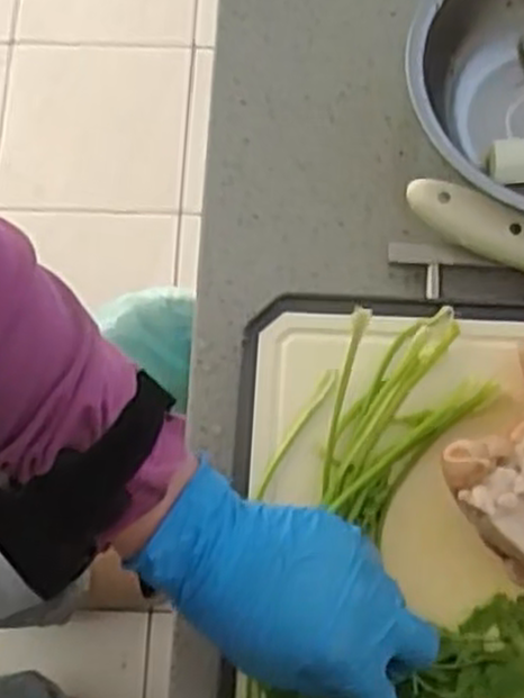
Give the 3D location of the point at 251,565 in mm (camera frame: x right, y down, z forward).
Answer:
(-4, 94, 377)

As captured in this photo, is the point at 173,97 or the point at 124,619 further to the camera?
the point at 173,97

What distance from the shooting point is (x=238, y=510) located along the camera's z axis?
396 mm

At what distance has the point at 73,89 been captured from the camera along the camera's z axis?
1.669m

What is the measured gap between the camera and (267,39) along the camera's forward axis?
592 mm

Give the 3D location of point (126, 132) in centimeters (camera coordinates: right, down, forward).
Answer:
(-25.8, -41.4, 171.3)

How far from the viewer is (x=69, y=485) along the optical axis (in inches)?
15.46

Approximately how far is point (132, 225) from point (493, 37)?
0.989 meters

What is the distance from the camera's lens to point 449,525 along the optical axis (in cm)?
45.9

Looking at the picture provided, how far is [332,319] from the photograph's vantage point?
1.625 feet

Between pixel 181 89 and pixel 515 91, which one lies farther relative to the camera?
pixel 181 89

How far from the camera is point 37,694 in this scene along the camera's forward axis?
1.115 metres

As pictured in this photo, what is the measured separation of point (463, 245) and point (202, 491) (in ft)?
0.731

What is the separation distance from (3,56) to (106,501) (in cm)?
142.2

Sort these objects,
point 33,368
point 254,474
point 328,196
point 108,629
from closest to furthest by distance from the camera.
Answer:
point 33,368 → point 254,474 → point 328,196 → point 108,629

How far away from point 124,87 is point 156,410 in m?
1.380

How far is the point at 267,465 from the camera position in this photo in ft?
1.543

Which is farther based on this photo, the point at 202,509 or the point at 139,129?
the point at 139,129

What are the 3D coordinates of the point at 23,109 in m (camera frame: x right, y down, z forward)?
(-0.448, -0.450, 1.697)

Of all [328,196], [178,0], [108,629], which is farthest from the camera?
[178,0]

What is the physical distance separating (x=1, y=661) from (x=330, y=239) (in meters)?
0.893

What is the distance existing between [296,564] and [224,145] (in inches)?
11.35

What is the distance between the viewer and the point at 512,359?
1.569 feet
